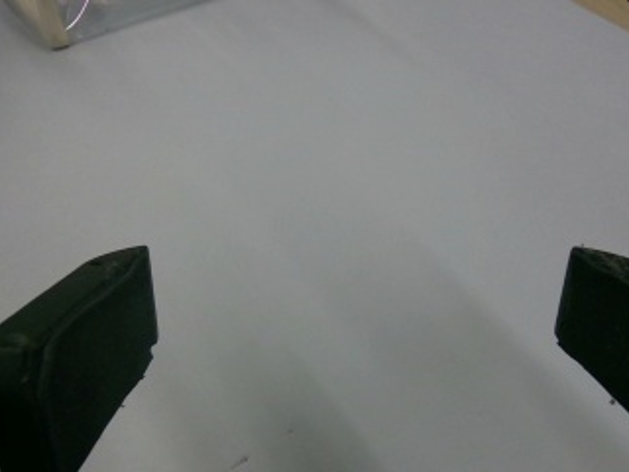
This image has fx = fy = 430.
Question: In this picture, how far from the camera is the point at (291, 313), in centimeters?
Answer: 17.5 cm

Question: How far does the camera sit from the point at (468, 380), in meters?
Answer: 0.165 m

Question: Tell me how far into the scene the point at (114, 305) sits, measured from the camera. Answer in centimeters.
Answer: 7.3 cm

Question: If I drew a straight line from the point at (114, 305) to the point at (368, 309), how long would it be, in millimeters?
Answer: 121 mm

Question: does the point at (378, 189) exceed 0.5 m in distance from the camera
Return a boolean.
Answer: false

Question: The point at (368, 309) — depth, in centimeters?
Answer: 17.8 cm

